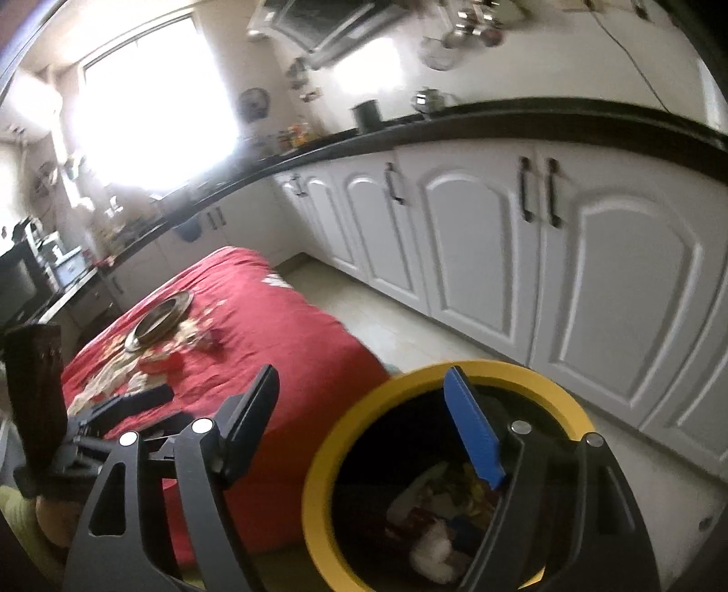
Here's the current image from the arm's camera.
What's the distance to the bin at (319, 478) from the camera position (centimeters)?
Around 21.8 cm.
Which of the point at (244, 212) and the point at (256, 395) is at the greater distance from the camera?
The point at (244, 212).
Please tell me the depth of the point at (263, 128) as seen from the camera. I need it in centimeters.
Around 185.2 cm.
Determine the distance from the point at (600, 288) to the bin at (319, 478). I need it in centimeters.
Around 54.3 cm.
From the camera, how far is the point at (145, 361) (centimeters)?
Around 32.6 cm.
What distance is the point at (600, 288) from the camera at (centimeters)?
Around 37.8 cm.
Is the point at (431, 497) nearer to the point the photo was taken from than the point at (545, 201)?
Yes.
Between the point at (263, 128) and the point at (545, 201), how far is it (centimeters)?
Around 220.1 cm.
